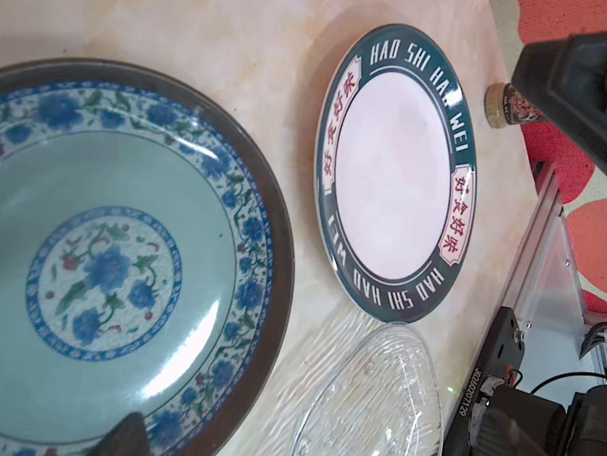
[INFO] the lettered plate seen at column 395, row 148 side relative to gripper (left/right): Right
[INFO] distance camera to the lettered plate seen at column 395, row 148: 0.269 meters
